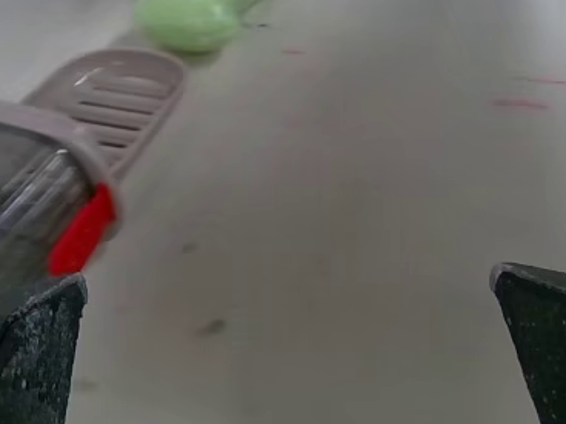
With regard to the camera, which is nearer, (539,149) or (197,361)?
(197,361)

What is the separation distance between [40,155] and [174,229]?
0.151ft

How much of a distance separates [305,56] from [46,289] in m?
0.198

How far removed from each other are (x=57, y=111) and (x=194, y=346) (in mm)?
120

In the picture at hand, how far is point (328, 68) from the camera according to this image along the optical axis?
0.254 m

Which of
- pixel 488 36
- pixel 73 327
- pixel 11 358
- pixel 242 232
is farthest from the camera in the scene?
pixel 488 36

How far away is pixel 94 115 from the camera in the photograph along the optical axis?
22.5 centimetres

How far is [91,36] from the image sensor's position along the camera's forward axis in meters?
0.272

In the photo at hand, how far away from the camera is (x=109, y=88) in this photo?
0.784 ft

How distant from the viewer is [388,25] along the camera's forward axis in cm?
28.0

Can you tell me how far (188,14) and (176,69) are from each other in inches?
1.08

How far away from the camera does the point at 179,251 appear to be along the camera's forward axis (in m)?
0.179

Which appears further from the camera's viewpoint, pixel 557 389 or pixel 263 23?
pixel 263 23

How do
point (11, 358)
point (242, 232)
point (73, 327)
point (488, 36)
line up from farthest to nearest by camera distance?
point (488, 36), point (242, 232), point (73, 327), point (11, 358)

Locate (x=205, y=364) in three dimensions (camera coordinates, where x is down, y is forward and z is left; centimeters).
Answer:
(3.9, 14.9, 1.9)

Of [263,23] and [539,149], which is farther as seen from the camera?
[263,23]

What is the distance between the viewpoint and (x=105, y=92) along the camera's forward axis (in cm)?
23.6

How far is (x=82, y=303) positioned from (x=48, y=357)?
1.7 centimetres

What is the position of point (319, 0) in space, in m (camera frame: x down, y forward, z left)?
(-0.101, 0.296, -0.017)

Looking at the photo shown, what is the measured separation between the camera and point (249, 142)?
0.714ft

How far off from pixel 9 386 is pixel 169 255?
11.1 centimetres

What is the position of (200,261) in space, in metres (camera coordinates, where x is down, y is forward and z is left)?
(0.015, 0.176, 0.024)

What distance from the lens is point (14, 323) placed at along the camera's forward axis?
0.070 m
